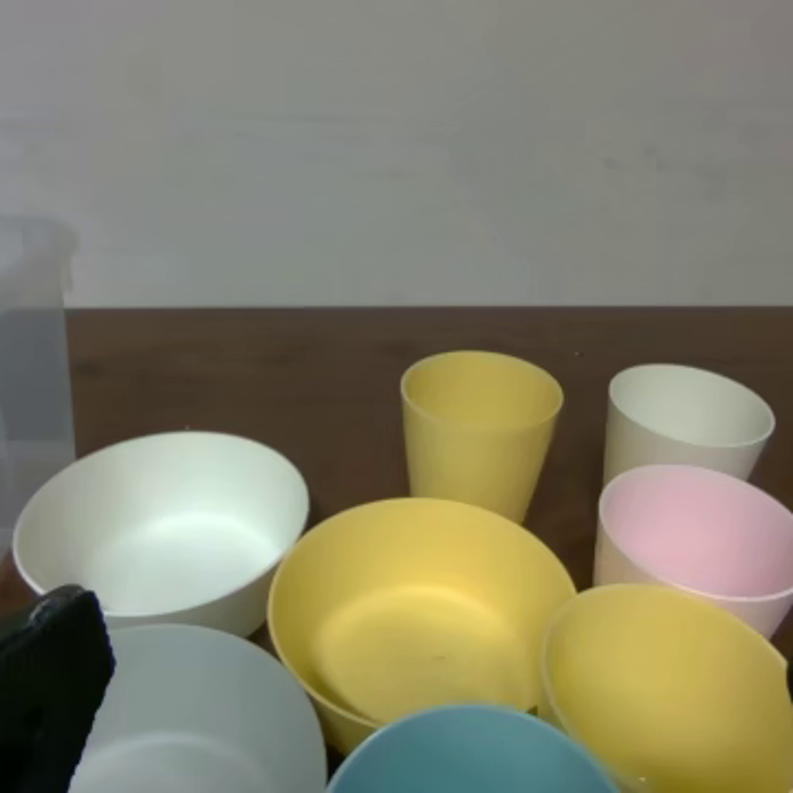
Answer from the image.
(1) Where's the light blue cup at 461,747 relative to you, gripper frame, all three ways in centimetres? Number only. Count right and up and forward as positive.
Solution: 0.6, -9.7, 6.5
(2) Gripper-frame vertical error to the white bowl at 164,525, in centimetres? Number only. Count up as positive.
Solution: -13.7
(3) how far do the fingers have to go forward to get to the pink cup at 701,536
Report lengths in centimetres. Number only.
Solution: 18.3
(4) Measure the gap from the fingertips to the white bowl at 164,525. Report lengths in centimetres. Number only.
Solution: 29.7
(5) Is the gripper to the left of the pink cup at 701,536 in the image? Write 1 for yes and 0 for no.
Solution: 1
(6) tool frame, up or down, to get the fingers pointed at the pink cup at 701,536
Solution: down
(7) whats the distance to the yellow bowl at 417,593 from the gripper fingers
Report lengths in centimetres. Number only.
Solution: 24.6
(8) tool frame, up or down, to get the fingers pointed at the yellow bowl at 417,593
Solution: down
